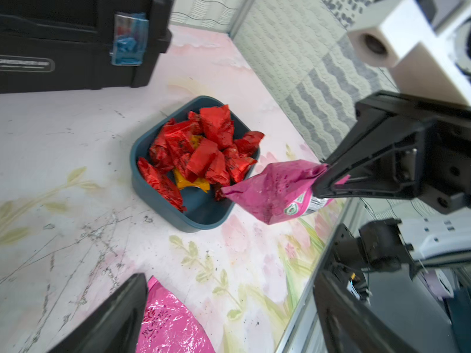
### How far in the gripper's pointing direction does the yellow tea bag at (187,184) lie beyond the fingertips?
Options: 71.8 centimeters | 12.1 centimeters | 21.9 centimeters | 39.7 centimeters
21.9 centimeters

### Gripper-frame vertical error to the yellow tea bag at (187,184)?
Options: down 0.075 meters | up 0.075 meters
down 0.075 meters

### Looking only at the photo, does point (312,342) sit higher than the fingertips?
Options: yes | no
no

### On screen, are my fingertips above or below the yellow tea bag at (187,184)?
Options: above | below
below

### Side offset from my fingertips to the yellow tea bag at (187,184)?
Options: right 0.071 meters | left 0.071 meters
left 0.071 meters

